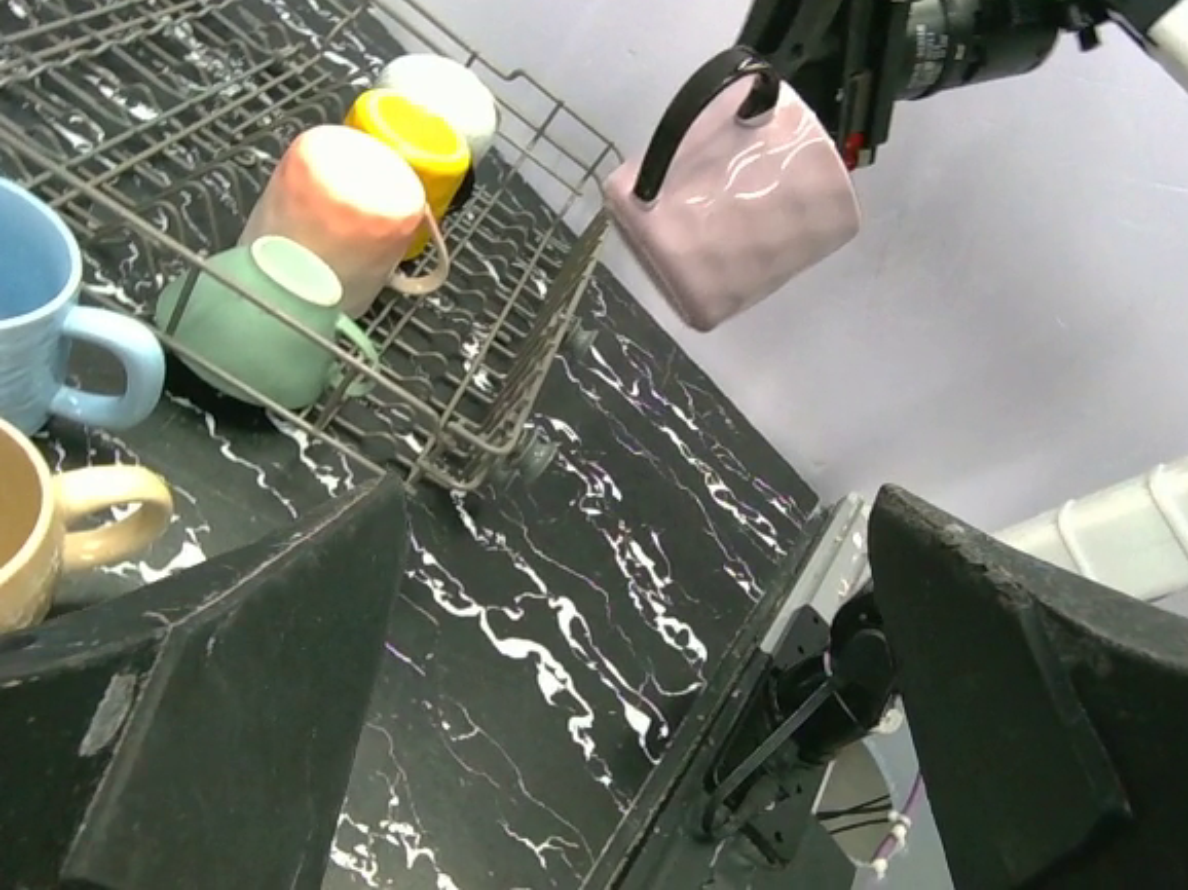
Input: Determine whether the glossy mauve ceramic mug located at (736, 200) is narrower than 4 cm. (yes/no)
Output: no
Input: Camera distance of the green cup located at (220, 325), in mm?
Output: About 396 mm from the camera.
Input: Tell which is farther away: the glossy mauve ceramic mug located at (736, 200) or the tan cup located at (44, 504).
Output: The glossy mauve ceramic mug is deeper.
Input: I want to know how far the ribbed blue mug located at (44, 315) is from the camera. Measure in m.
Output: It's 0.309 m away.
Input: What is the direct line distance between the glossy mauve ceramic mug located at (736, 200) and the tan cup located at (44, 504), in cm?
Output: It's about 27.2 cm.
